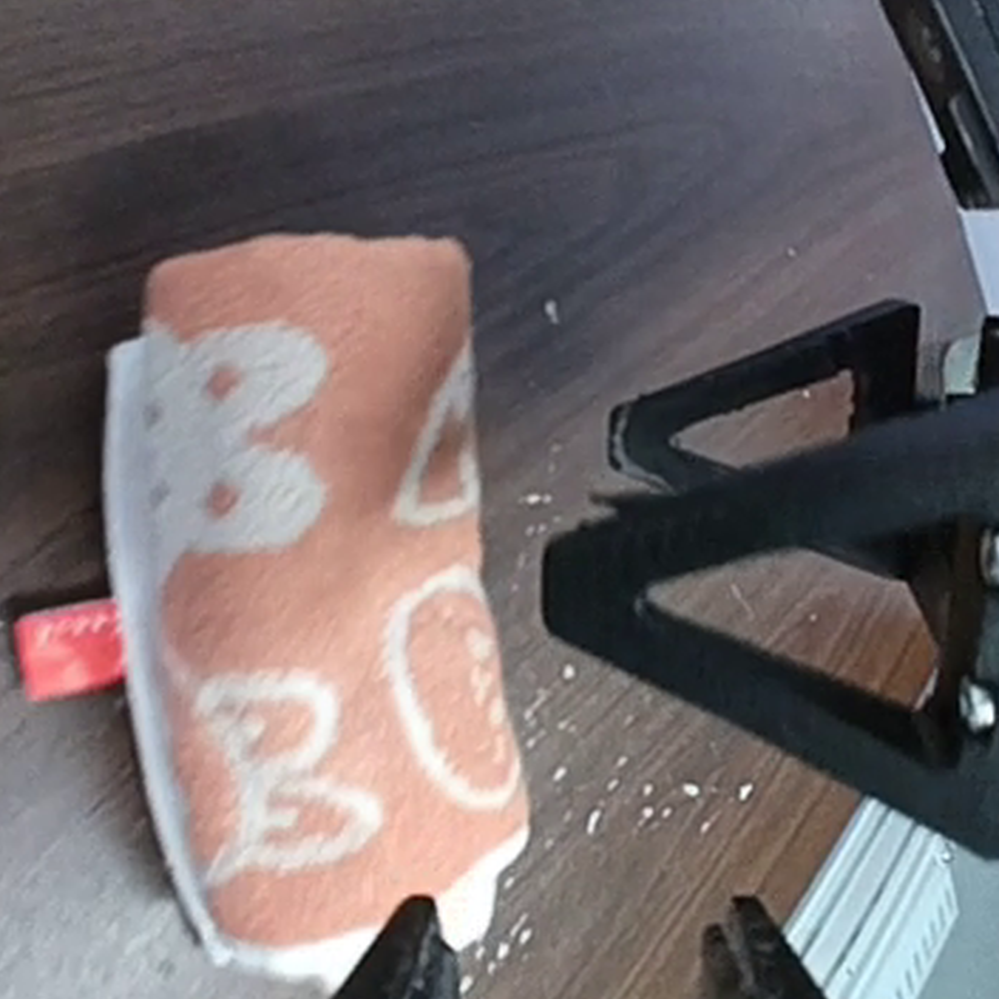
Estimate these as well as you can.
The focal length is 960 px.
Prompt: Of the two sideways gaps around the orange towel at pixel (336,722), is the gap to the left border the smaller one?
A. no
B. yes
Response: B

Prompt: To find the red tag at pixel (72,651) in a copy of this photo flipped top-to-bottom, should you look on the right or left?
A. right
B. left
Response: B

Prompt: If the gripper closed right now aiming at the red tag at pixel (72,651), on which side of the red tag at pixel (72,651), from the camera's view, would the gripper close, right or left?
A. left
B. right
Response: B

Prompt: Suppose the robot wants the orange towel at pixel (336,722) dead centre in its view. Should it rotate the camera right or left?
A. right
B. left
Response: B

